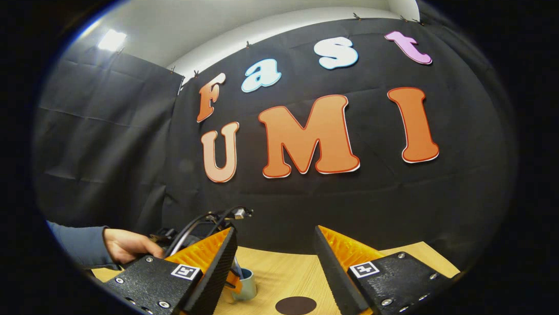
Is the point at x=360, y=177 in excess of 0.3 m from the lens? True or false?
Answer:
true
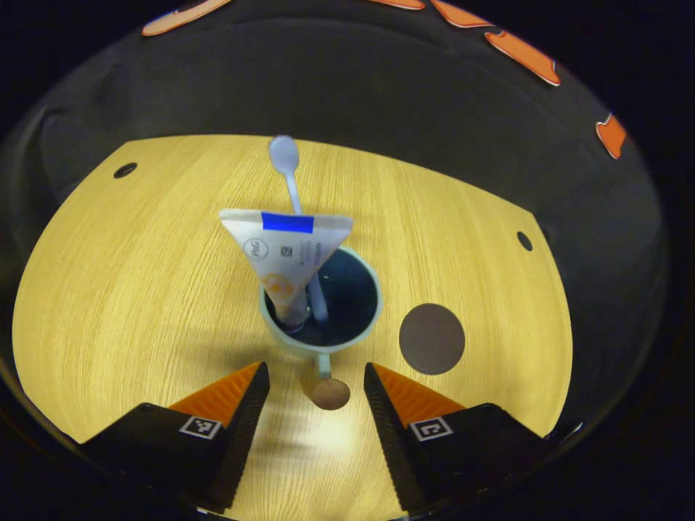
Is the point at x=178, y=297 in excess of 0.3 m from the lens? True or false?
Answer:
false
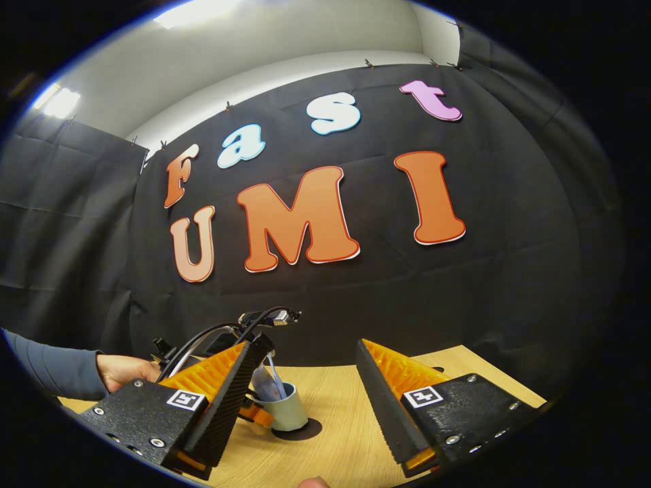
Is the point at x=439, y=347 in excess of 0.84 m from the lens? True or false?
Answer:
false
